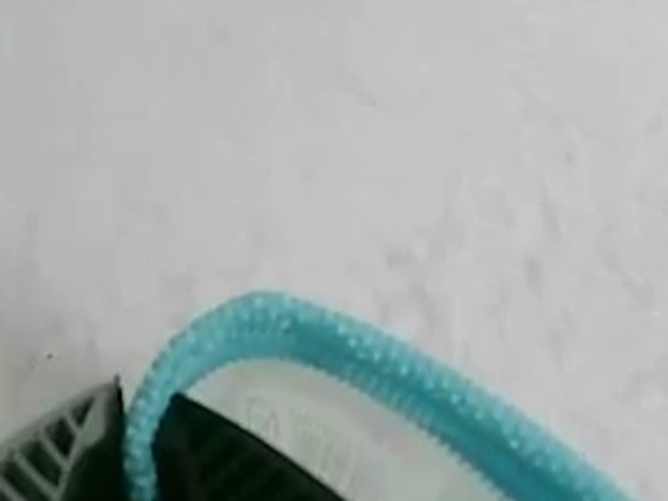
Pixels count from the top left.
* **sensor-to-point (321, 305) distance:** 31.9 centimetres
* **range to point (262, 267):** 31.8 centimetres
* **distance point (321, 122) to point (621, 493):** 14.4 centimetres
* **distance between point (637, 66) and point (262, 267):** 14.1 centimetres
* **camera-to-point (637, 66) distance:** 35.0 centimetres
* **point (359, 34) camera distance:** 33.5 centimetres
